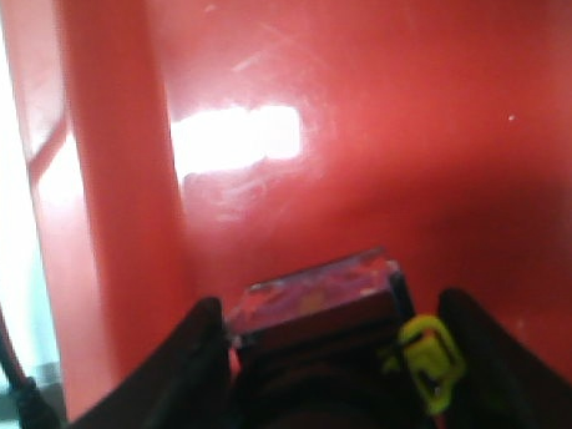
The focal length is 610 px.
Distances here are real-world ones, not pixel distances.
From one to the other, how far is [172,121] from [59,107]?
0.030 metres

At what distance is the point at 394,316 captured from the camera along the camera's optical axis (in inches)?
3.96

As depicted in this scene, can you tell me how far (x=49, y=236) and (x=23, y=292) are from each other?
4.0 centimetres

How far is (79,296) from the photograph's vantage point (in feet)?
0.481

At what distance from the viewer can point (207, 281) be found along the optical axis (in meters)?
0.169

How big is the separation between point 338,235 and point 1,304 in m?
0.094

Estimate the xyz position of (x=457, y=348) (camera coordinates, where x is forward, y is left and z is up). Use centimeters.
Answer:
(9.2, -2.6, -2.0)

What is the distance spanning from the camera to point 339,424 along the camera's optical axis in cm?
8.6

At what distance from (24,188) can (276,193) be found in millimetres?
67

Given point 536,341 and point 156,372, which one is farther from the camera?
point 536,341

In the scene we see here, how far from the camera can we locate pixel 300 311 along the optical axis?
103mm

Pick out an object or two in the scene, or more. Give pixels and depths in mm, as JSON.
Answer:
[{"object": "red tray", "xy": [368, 77], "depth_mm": 155}, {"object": "red button", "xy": [319, 308], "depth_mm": 102}]

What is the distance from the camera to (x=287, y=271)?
169mm

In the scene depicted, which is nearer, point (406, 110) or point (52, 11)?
point (52, 11)

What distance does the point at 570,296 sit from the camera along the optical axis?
0.537 ft

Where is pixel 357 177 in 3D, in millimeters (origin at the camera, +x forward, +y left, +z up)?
(161, -19, 10)

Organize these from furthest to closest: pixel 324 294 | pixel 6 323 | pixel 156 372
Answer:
pixel 6 323 > pixel 324 294 > pixel 156 372

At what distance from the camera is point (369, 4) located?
0.151 meters
